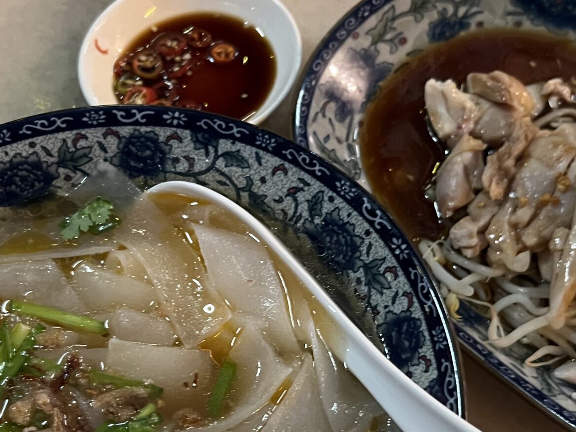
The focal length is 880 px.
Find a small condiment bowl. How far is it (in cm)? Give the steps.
Pixel: (180, 3)
Opposite edges: (87, 34), (294, 21)
Apparent size = √((294 − 87)² + (34 − 21)²) = 207 px
Physical size ≈ 8.7 cm
Distance = focal length × physical size ÷ apparent size = 880 × 8.7 ÷ 207 = 37.0 cm
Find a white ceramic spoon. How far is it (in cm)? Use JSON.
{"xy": [428, 418], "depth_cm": 22.5}
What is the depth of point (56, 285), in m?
0.274
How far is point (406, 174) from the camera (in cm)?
35.2
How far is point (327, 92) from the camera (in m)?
0.343
